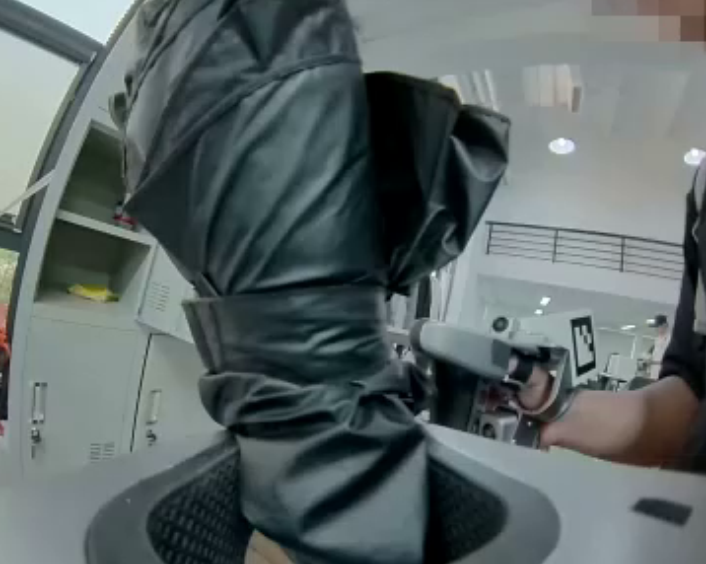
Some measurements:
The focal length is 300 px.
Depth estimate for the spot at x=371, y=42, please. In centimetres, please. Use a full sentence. Seen from the camera, the spot at x=371, y=42 lies at a depth of 180.4 cm.
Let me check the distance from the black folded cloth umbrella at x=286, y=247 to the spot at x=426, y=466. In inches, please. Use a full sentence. distance from the black folded cloth umbrella at x=286, y=247 to the spot at x=426, y=466 is roughly 3.3 in
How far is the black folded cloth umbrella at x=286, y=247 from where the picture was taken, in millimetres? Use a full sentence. Seen from the camera, the black folded cloth umbrella at x=286, y=247 lies at a depth of 88 mm.
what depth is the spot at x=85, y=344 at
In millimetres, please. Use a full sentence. The spot at x=85, y=344 lies at roughly 519 mm from the camera.
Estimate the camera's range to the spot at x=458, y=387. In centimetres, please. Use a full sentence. The estimated depth of the spot at x=458, y=387 from the camera is 26.9 cm.
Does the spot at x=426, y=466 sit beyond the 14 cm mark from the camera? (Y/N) N
